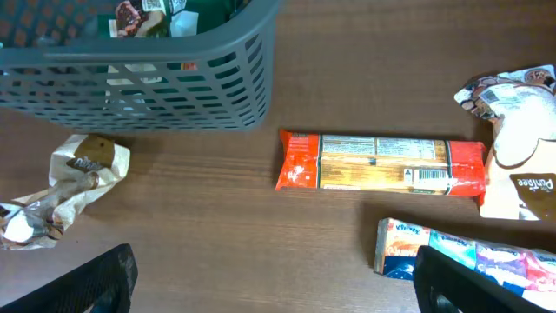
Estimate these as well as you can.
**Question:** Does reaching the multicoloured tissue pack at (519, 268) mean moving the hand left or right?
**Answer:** right

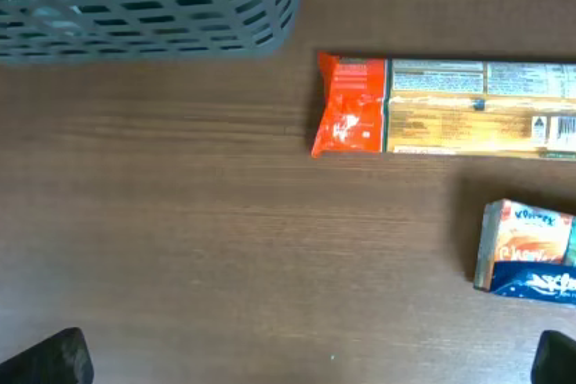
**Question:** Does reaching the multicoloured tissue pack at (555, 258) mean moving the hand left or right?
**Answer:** right

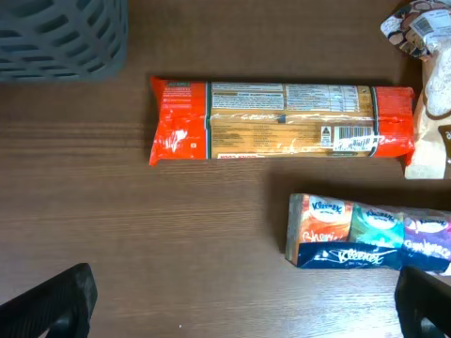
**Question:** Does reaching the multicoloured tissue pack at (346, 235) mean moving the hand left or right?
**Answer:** right

